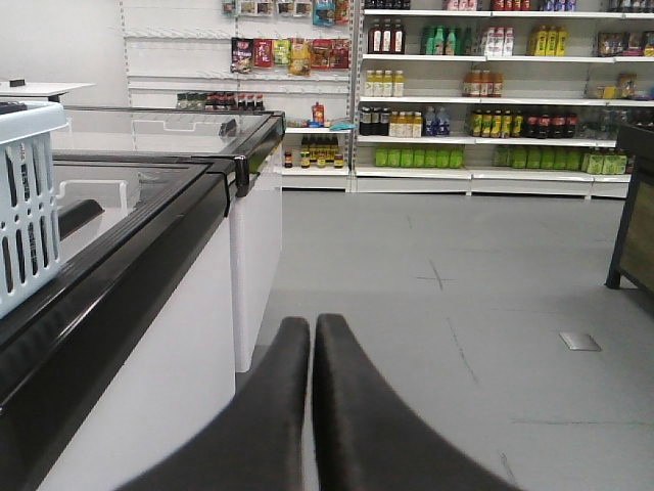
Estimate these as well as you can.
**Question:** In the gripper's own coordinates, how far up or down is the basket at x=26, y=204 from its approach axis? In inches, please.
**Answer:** down by 2.3 inches

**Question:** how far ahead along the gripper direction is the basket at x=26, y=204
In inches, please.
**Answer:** 10.8 inches

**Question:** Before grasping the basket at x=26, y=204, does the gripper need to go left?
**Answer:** yes

